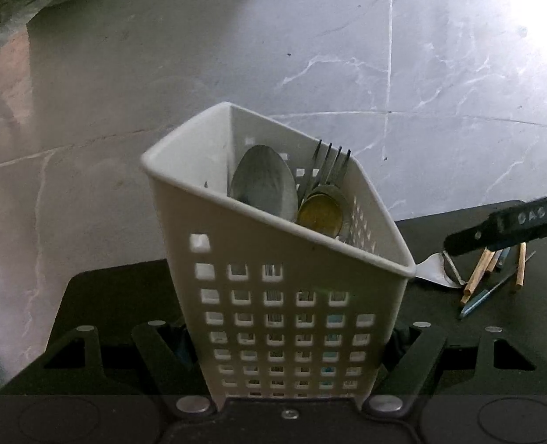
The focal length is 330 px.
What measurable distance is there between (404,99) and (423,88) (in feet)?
0.096

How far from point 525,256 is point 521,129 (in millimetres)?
221

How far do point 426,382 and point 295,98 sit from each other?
0.910ft

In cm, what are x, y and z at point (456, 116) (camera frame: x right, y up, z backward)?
(22.6, 13.3, -34.9)

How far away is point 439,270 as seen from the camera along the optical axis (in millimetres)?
292

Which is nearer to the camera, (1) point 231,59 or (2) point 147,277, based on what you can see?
(1) point 231,59

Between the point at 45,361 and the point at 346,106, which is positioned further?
the point at 346,106

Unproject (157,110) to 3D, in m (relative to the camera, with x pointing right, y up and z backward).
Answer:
(-0.103, 0.098, -0.267)

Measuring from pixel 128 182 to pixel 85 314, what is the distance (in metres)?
0.130

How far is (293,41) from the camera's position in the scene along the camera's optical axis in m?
0.268

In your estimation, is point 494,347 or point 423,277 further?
point 423,277

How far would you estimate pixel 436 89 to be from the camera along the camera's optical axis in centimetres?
32.5

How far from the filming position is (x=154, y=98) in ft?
0.854

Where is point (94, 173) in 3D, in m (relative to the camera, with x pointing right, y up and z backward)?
(-0.169, 0.046, -0.274)

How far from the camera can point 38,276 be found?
0.299 metres

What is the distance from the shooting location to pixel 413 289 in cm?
27.8

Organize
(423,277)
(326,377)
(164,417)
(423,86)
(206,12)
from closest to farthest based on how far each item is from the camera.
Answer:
(164,417), (326,377), (206,12), (423,277), (423,86)

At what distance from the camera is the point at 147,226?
313mm

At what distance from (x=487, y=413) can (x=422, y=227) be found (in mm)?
363

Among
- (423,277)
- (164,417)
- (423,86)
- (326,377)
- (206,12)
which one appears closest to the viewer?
(164,417)

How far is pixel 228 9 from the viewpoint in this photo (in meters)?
0.241

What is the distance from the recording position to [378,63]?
297 mm

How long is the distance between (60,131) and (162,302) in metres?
0.184
